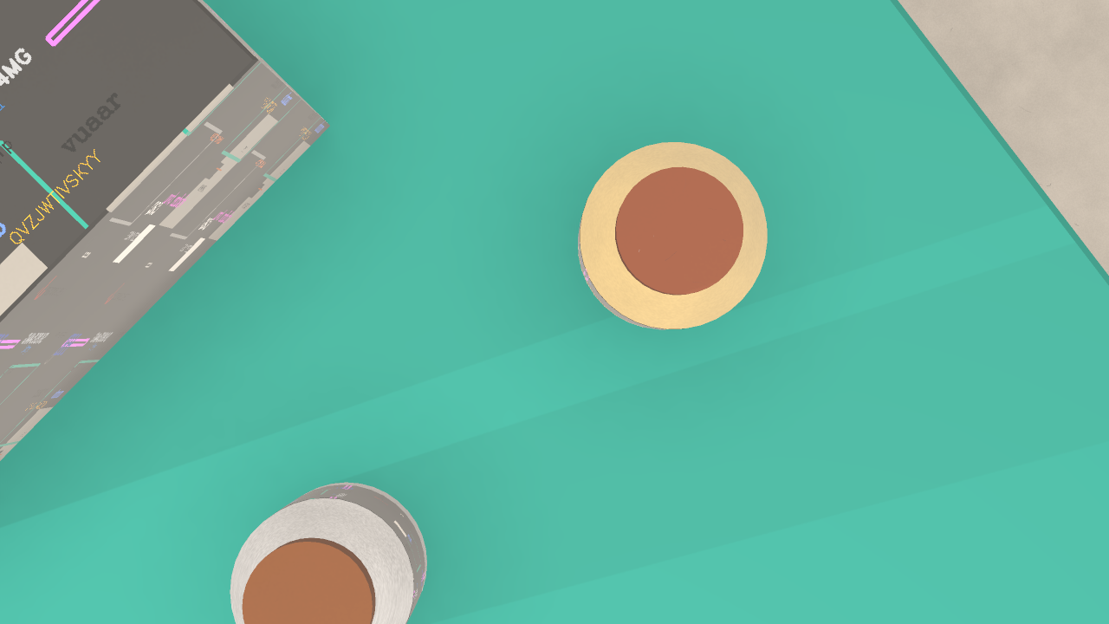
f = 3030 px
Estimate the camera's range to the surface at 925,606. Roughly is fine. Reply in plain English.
Looking through the camera, the surface at 925,606 is about 83 cm away.

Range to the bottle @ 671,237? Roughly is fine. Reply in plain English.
The distance from the camera to the bottle @ 671,237 comes out to 71 cm.

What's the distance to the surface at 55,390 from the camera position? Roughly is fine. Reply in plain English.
Looking through the camera, the surface at 55,390 is about 80 cm away.

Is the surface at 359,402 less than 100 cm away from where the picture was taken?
yes

